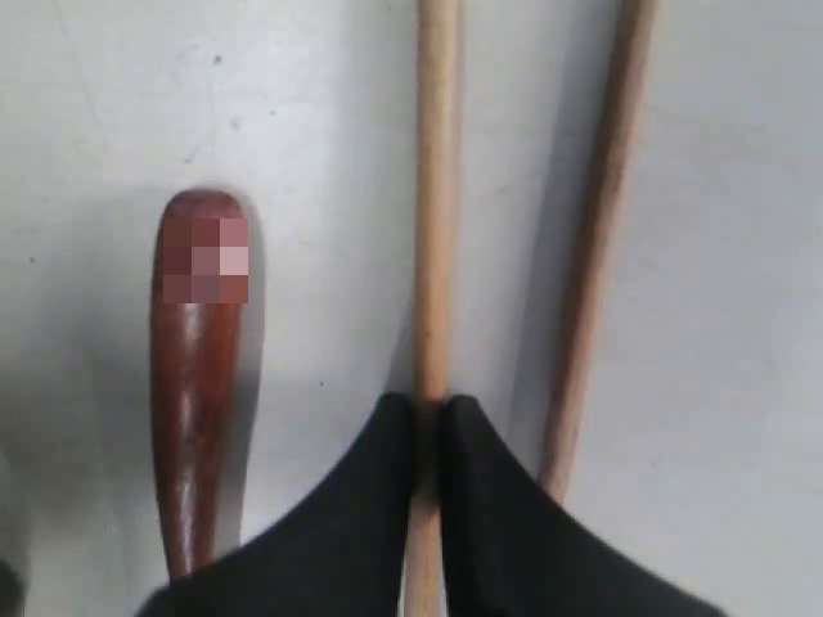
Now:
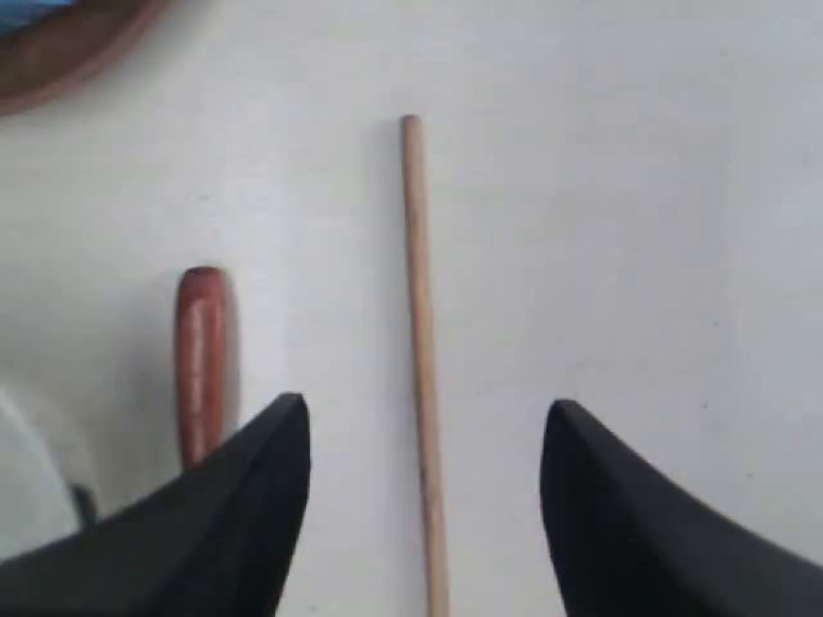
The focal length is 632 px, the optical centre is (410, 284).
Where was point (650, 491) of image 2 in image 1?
on the gripper
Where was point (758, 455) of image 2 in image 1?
out of view
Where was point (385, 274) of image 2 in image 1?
[531, 256]
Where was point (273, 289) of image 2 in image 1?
[331, 248]
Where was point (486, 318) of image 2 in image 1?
[686, 358]
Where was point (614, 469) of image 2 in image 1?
on the gripper
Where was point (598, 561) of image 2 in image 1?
on the gripper
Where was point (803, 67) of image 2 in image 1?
out of view
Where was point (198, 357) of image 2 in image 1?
[190, 355]
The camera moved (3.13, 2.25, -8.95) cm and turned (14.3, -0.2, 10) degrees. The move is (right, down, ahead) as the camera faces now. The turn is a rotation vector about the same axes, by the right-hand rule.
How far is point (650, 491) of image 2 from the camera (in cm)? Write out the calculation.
Same point in image 1: it moves with the camera, so can't triangulate
Depth ≈ 8.4 cm
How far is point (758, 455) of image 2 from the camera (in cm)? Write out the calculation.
Same point in image 1: out of view, so can't triangulate
Depth ≈ 20.4 cm
